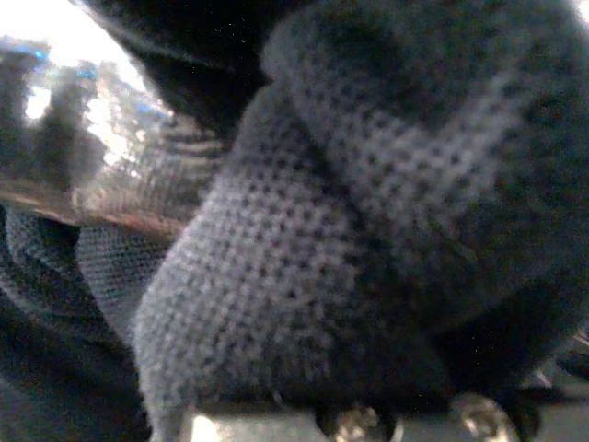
please estimate depth for the surface at (x=497, y=398)
I need it in cm.
Answer:
7.0
Say the depth of the surface at (x=513, y=403). I need it in cm.
Answer:
6.8
Tell me how far it is between the surface at (x=502, y=231) and the surface at (x=507, y=75). I need it in cm.
Answer:
2.6
Checking: how far is the surface at (x=270, y=420) from my camera right now, in cm?
Answer:
6.2
Depth of the surface at (x=543, y=55) from the viewer, in cm?
Answer:
6.0
distance camera the surface at (x=502, y=231)
I need it in cm.
Answer:
6.1
From the camera, how far is the surface at (x=480, y=411), in cm?
Answer:
6.3
The surface at (x=507, y=75) is how far from the camera, in cm?
Answer:
6.1
